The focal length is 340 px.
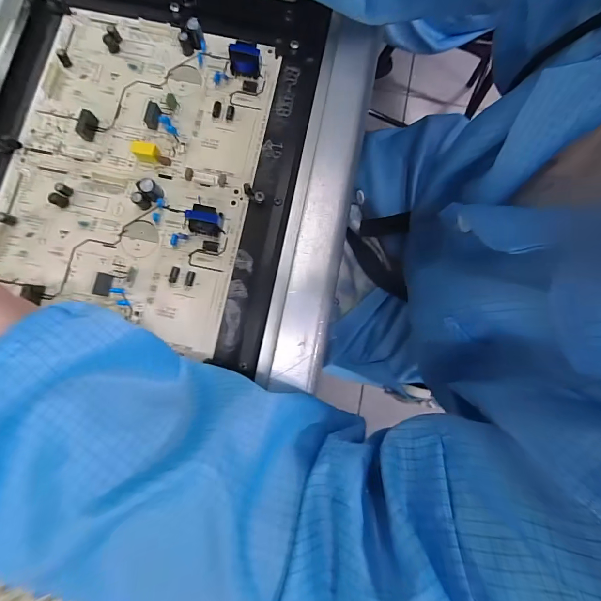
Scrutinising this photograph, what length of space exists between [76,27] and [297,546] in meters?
0.425

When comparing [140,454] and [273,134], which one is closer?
[140,454]

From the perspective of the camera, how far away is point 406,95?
1.055 m

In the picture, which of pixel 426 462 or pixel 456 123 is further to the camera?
pixel 456 123

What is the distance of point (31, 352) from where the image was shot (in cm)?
13.8

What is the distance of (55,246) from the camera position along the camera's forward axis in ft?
0.846

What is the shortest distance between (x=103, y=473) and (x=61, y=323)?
70 mm

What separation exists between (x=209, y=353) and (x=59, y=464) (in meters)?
0.124

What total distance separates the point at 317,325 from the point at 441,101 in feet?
3.756

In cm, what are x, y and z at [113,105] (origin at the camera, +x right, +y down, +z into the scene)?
(-16.3, -17.0, 26.7)

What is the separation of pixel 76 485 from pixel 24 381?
5.0cm

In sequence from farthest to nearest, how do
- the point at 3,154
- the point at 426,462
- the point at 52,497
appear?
the point at 3,154
the point at 426,462
the point at 52,497

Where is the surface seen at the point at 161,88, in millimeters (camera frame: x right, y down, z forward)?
(-123, -187, 270)

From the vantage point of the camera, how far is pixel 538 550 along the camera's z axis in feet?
0.502

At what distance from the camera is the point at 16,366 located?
13.3 cm

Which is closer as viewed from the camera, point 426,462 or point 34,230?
point 426,462

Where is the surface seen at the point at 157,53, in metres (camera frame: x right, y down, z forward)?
(-0.128, -0.221, 0.270)

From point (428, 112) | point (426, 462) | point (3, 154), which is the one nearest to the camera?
point (426, 462)

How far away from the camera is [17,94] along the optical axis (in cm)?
26.0

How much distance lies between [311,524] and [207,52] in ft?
1.175

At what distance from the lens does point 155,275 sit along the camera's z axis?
263mm

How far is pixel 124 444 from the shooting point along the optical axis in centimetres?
16.5

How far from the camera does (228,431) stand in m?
0.182
